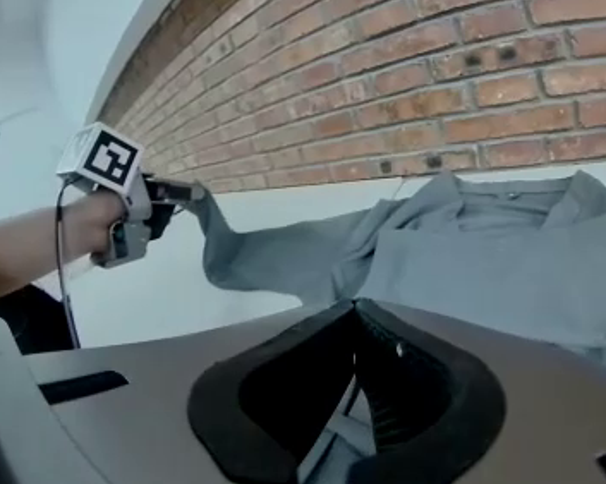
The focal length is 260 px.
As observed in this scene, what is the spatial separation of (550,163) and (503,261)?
27.7 centimetres

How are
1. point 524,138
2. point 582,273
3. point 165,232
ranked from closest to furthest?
point 582,273
point 524,138
point 165,232

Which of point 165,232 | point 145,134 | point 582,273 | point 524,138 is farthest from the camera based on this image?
point 145,134

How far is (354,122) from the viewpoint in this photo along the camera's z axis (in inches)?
19.96

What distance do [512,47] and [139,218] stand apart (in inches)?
23.43

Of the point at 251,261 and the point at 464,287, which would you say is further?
the point at 251,261

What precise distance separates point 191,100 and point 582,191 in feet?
3.514

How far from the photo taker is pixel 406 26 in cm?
32.6

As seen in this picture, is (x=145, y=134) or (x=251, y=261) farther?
(x=145, y=134)

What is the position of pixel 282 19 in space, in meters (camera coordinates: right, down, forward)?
(-0.070, -0.486, 0.449)

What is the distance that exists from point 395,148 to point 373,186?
0.320 ft

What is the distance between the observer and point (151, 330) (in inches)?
14.93

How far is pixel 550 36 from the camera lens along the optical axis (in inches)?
7.78

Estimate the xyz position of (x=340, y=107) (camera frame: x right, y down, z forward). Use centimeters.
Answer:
(7.5, -28.9, 50.3)

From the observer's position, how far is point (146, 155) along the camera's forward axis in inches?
52.02

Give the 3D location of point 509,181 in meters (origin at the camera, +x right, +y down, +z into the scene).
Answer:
(0.340, -0.087, 0.338)

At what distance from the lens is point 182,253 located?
0.605 meters

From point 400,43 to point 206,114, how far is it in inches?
26.76

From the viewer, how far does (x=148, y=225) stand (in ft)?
1.139

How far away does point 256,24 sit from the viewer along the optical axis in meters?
0.495

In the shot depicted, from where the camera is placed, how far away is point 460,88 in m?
0.338

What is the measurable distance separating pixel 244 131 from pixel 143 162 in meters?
1.028
